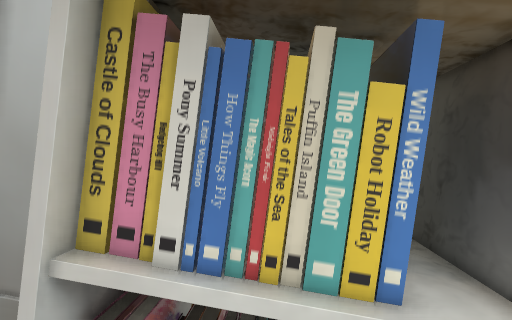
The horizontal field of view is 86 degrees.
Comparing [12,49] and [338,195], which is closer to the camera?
[338,195]

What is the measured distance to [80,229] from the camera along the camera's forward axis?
0.888ft

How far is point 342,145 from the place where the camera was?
0.799 feet

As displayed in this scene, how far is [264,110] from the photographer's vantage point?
25.2 cm

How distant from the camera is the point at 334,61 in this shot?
0.799ft

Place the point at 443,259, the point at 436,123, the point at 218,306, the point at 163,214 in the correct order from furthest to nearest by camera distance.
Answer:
1. the point at 436,123
2. the point at 443,259
3. the point at 163,214
4. the point at 218,306

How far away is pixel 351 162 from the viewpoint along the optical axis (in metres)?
0.243

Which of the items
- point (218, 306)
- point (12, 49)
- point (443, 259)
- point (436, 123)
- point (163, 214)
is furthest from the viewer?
point (12, 49)

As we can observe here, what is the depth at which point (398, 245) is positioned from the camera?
244 millimetres

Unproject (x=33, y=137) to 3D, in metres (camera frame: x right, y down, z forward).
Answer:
(-0.525, -0.053, 0.647)

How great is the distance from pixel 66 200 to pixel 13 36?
64.8 cm

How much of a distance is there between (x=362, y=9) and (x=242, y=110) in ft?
0.637

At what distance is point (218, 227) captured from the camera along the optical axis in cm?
25.3

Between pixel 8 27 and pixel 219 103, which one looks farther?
pixel 8 27

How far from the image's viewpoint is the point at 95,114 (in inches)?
10.52

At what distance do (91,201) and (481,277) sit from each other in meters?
0.448

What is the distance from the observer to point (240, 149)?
0.265 meters

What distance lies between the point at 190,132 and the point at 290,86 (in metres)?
0.100

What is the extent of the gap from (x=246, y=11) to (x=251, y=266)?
305 mm

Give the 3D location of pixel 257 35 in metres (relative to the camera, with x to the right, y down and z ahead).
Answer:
(0.002, -0.190, 0.419)

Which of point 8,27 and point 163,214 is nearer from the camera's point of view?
point 163,214

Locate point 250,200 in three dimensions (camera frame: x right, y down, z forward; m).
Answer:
(-0.005, 0.037, 0.254)

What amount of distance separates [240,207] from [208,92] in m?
0.110
